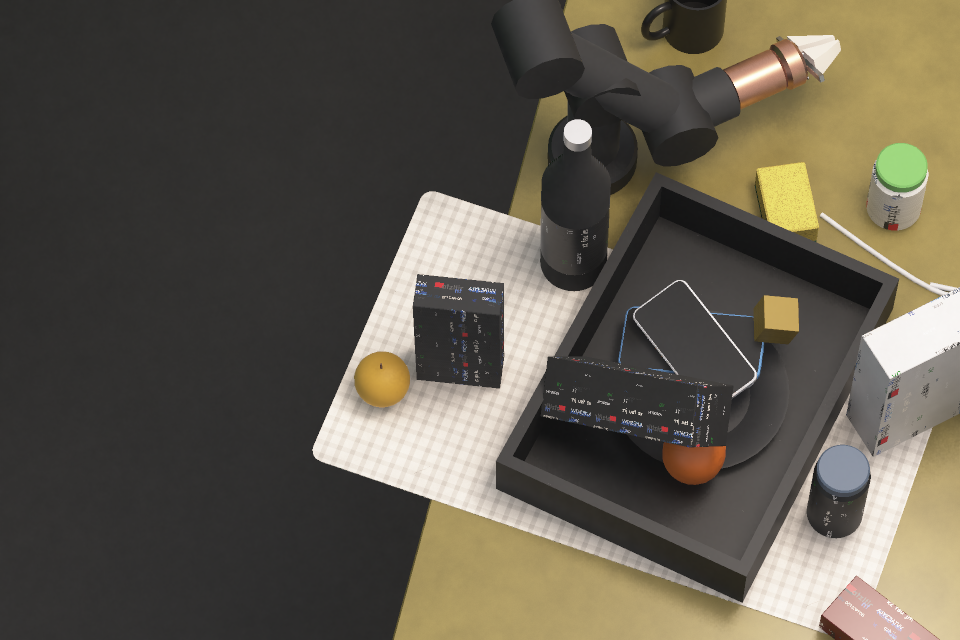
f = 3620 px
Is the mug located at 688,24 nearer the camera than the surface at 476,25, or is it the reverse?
The mug located at 688,24
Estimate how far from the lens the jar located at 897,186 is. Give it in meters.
4.04 meters
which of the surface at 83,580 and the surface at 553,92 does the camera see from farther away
The surface at 83,580
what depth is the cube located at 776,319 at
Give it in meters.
3.97 meters
